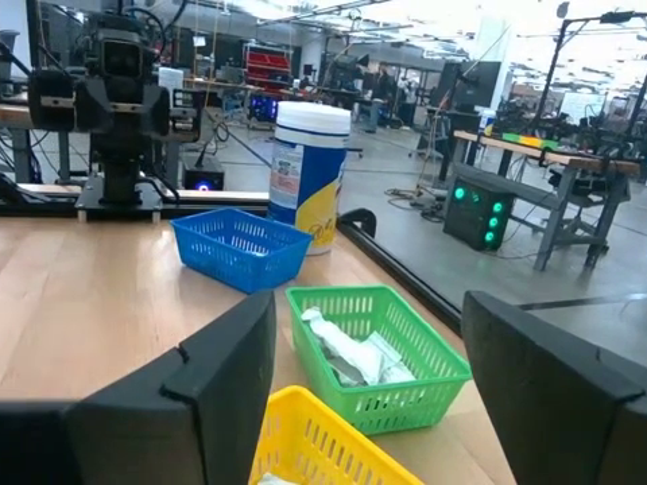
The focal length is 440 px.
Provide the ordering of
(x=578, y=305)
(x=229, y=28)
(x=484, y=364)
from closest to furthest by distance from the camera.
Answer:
1. (x=484, y=364)
2. (x=578, y=305)
3. (x=229, y=28)

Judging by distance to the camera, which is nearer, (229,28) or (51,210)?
(51,210)

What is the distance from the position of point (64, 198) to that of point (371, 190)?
342.9 centimetres

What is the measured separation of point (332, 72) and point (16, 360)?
427.2 centimetres

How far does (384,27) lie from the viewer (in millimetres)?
4149

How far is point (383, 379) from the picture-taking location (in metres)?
0.380

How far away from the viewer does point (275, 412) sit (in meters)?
0.270

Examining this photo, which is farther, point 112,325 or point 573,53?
point 573,53

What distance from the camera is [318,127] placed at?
1.982 ft

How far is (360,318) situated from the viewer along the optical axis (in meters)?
0.451

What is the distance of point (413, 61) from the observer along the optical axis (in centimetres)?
433.0

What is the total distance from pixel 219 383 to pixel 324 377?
10.93 inches

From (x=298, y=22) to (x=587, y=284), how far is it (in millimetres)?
3213

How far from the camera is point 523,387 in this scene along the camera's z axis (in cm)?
7.7

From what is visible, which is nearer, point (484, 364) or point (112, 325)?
point (484, 364)

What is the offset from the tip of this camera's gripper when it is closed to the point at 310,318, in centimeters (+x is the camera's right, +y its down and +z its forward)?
(-2.3, 5.4, 31.1)

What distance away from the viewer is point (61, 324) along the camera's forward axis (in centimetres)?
42.2

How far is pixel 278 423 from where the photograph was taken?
0.274 meters

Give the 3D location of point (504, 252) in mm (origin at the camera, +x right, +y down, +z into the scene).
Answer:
(1270, 71, 3065)

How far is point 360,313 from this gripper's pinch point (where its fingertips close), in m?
0.346

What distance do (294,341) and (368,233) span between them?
1.294 feet

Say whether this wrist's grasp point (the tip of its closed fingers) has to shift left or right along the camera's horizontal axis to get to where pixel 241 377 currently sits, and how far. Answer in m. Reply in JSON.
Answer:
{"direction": "left", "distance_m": 0.025}

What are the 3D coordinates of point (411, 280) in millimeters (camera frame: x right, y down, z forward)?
(124, 54, 616)

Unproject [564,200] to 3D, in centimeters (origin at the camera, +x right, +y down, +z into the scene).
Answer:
(151.6, -26.7, 274.9)

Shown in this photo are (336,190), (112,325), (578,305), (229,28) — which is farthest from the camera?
(229,28)

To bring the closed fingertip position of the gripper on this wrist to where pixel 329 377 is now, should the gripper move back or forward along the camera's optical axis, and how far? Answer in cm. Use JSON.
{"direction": "forward", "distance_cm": 21.3}

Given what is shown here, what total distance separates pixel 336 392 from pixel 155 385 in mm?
268
